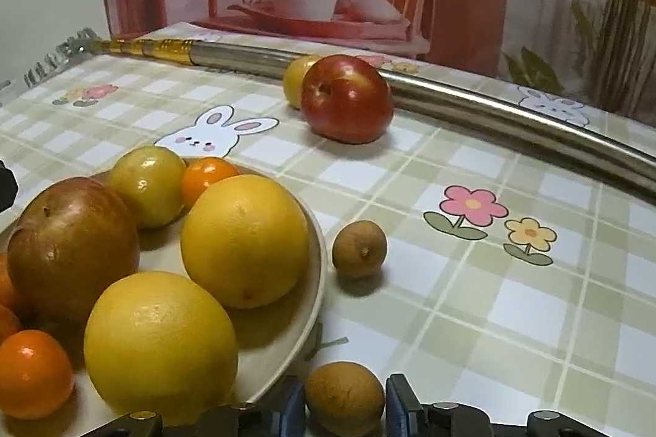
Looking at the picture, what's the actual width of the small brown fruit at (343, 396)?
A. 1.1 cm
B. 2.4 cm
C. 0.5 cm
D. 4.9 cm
B. 2.4 cm
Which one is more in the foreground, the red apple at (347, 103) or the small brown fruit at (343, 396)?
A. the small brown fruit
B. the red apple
A. the small brown fruit
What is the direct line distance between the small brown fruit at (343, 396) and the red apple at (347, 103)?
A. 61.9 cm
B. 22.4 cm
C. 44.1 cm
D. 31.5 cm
B. 22.4 cm
